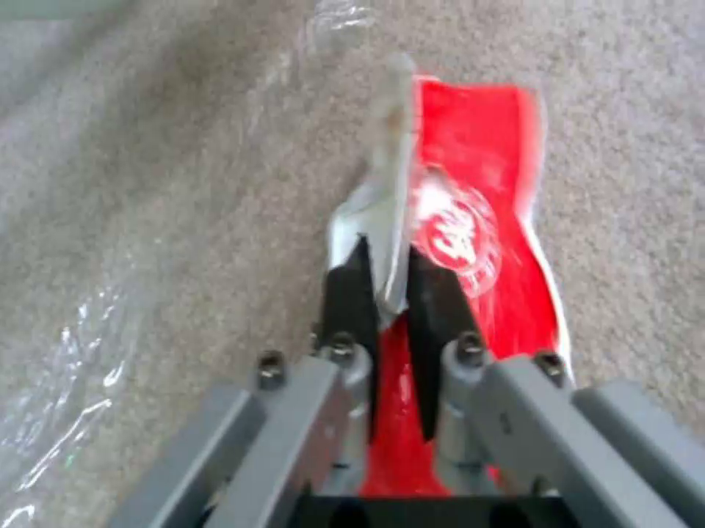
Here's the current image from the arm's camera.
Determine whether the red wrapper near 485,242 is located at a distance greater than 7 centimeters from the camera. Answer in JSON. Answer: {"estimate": true}
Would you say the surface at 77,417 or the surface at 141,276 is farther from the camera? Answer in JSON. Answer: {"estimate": "surface at 141,276"}
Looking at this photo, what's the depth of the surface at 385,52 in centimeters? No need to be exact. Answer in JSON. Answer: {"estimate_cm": 24}
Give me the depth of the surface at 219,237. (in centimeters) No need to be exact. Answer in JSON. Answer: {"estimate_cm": 20}
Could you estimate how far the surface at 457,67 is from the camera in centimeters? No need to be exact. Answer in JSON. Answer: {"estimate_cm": 23}
